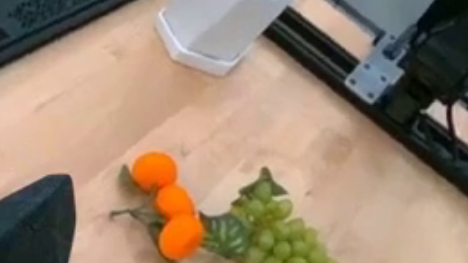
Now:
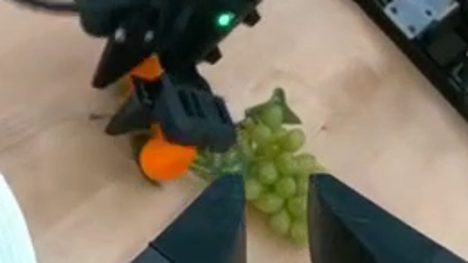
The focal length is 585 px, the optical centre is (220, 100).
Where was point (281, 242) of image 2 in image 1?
out of view
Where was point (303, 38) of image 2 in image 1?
[279, 118]
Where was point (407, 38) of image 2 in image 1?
[368, 104]
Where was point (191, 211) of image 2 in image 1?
on the gripper
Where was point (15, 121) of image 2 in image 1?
hidden
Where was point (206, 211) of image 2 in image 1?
on the gripper
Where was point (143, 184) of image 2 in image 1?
out of view
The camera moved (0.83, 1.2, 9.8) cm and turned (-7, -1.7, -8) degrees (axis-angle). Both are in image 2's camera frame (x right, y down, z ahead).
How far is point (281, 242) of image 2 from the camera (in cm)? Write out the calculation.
In image 1: out of view, so can't triangulate
Estimated depth ≈ 49.5 cm
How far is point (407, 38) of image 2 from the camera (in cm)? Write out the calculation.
In image 1: (368, 104)
Lens distortion: small
Corrected for the turn = (368, 104) rotated by (7, 1.7, 8) degrees = (390, 54)
Disparity in x = 390 - 407 = -17 px
Pixels from centre = 390 - 220 = 170 px
Depth = (focal length · move right - pixels from centre · move ahead) / disparity = (585 · 0.83 - 170 · 9.8) / (-17) = (485.55 - 1666) / (-17) = -1180.45 / (-17) = 69.4 cm
